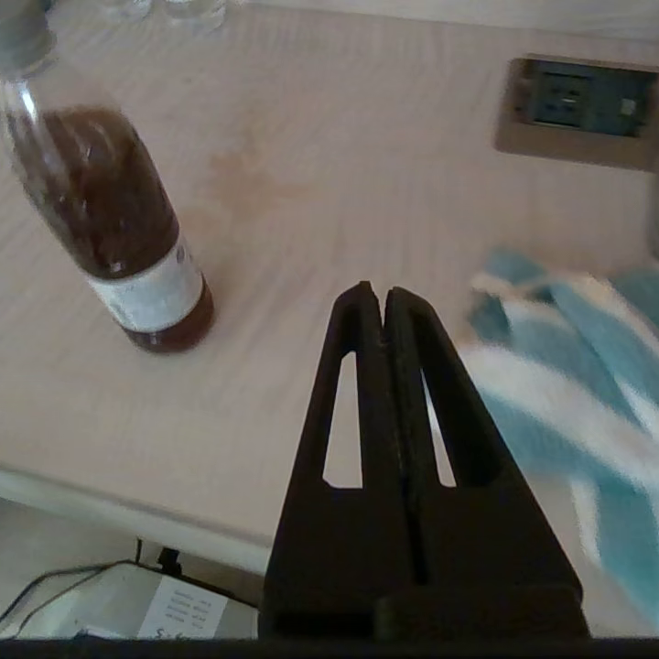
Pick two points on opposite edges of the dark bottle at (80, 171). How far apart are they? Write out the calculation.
True size ≈ 5.8 cm
Endpoints: (34, 202), (137, 134)
Apparent size = sqrt((137 - 34)^2 + (202 - 134)^2) = 123 px
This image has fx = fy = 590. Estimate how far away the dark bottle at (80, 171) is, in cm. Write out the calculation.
Depth = focal length * true size / apparent size = 590 * 5.8 / 123 = 27.8 cm
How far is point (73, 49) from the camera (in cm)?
59.3
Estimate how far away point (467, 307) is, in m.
0.408
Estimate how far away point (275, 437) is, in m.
0.373
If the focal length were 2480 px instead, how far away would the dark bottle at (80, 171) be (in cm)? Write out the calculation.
Depth = focal length * true size / apparent size = 2480 * 5.8 / 123 = 116.9 cm
